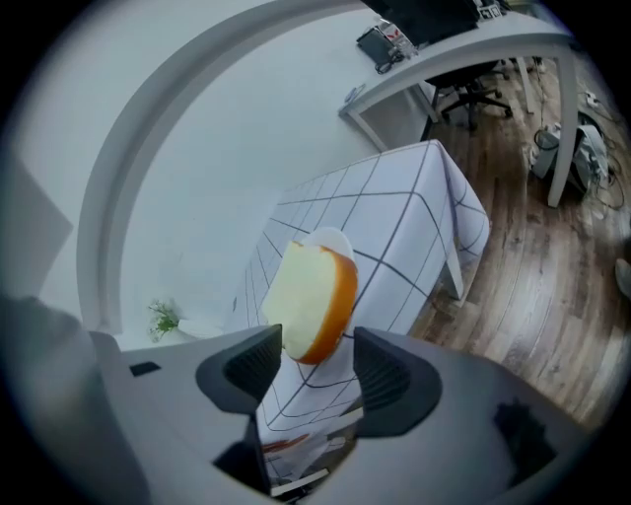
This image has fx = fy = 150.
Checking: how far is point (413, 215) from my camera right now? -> I'd say 4.3 inches.
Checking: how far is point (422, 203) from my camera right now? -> I'd say 4.3 inches.
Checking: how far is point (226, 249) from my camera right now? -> I'd say 22.0 inches.
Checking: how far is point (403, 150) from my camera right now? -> I'd say 5.4 inches.
